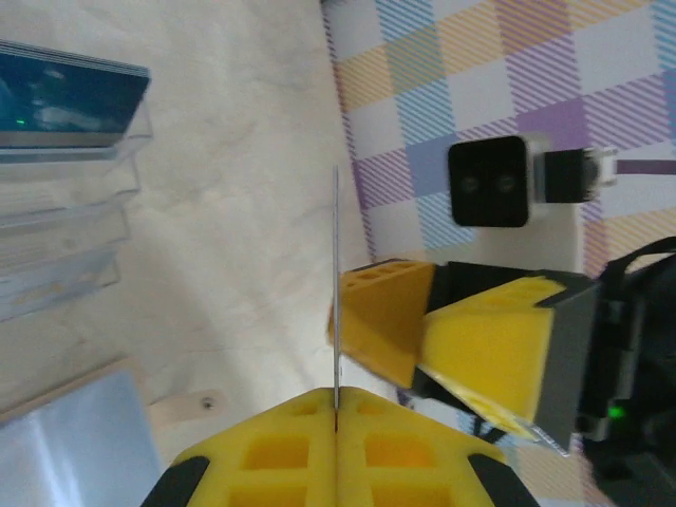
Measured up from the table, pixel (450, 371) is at 25 cm.
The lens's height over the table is 28 cm.
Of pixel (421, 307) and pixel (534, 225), pixel (534, 225) is higher.
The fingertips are 23 cm off the table.
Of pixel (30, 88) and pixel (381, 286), pixel (30, 88) is lower.
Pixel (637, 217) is 38 cm above the table.
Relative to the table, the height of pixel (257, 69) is 0 cm.
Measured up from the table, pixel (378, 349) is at 21 cm.
